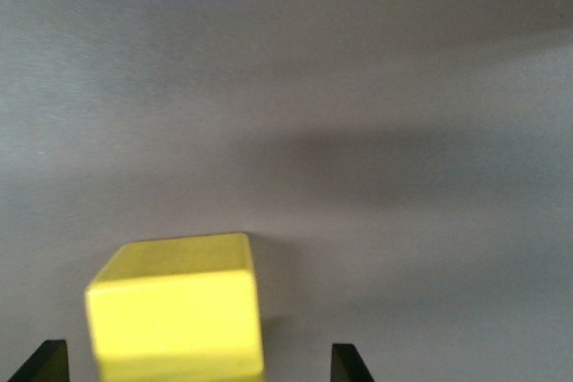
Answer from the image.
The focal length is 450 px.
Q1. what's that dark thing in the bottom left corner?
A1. a gripper fingertip

Q2. Distance of the block at pixel column 175, row 329 from the gripper fingertips? (Unit: m)
A2. 0.040m

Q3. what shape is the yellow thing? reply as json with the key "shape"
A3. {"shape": "cube-like block"}

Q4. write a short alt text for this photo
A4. a yellow block sits on a plain grey surface, with the dark tips of a gripper at the bottom edge.

